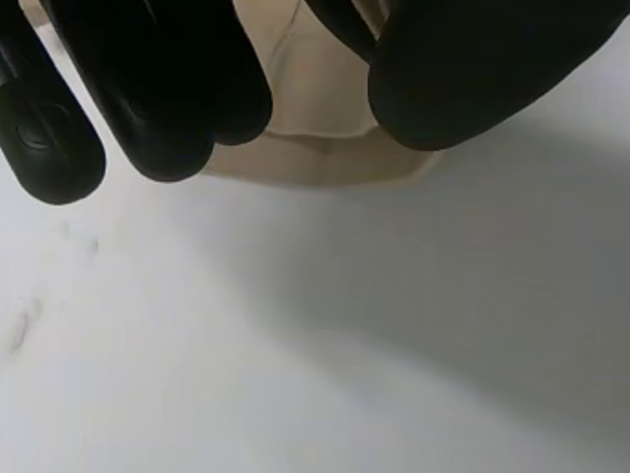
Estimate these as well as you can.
* **distance from camera to the spot at pixel (261, 175) (mm):** 238
* **the spot at pixel (556, 246) depth (from camera) (mm):** 180
* **the spot at pixel (210, 224) ↔ the spot at pixel (556, 246) distance (mm):** 116
* **closer: the spot at pixel (421, 459) or the spot at pixel (210, 224):** spot at pixel (421, 459)
* **estimated 3D distance, the spot at pixel (461, 250) to the spot at pixel (421, 459) (mm):** 54
* **depth at the spot at pixel (461, 250) (mm):** 193
* **the spot at pixel (328, 410) vs the spot at pixel (91, 231) farther:** spot at pixel (91, 231)
